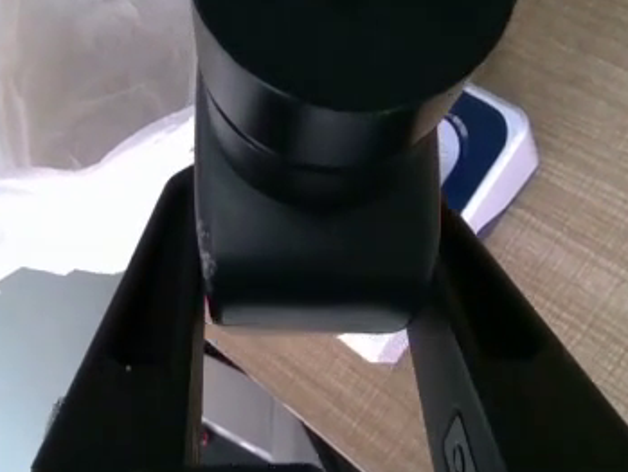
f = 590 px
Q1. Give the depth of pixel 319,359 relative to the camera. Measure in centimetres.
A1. About 30.6 cm.

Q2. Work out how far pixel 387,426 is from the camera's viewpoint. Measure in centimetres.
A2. About 28.7 cm.

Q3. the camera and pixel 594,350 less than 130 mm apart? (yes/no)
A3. No.

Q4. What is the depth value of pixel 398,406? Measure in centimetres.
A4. About 28.7 cm.

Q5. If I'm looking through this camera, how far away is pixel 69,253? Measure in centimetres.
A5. About 27.6 cm.

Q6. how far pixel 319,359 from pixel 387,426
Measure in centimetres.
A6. About 4.6 cm.

